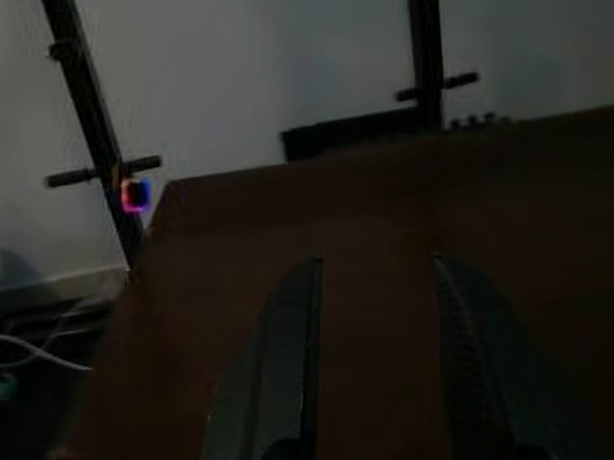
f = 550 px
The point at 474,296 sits 9 cm from the camera.
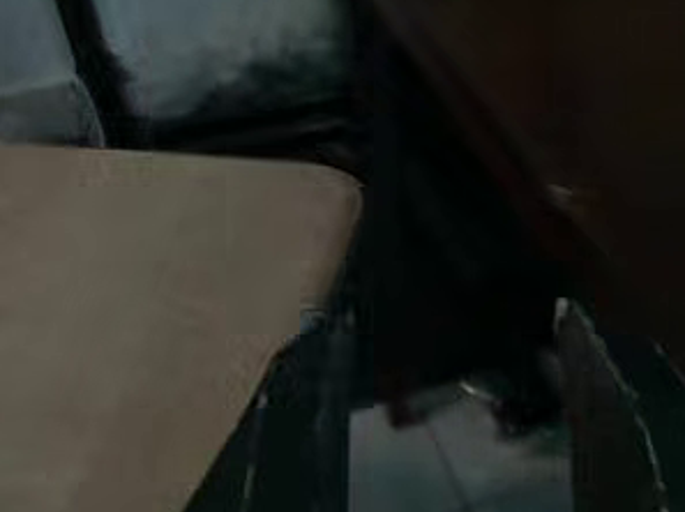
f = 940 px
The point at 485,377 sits 103 cm from the camera.
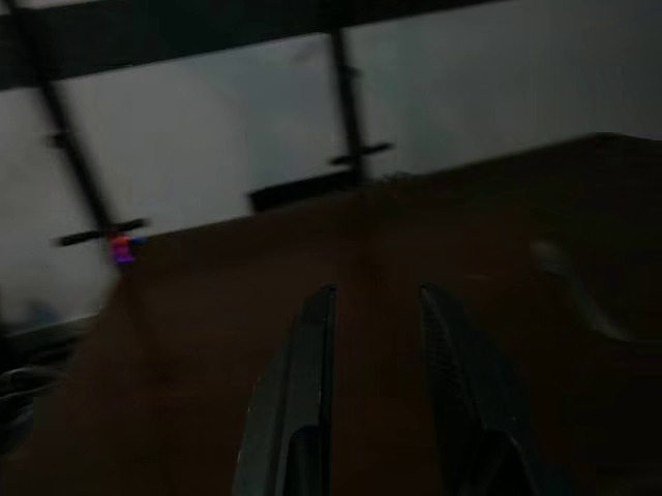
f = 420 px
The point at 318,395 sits 7 cm from the camera.
